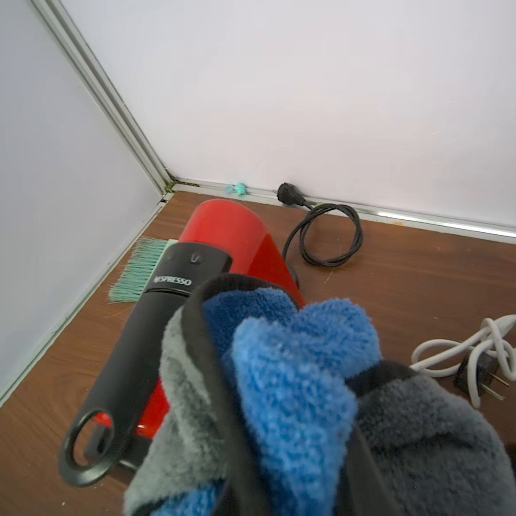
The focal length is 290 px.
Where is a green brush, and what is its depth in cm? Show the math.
Location: (149, 248)
Edge pixels: (116, 302), (159, 239)
Apparent size = sqrt((159 - 116)^2 + (302 - 239)^2) = 76 px
Physical size ≈ 13.4 cm
Distance = focal length * physical size / apparent size = 290 * 13.4 / 76 = 51.1 cm
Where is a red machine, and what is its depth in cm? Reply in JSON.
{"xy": [224, 242], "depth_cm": 24.6}
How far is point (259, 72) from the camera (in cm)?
39.8
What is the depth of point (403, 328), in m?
0.374
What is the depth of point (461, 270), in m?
0.403
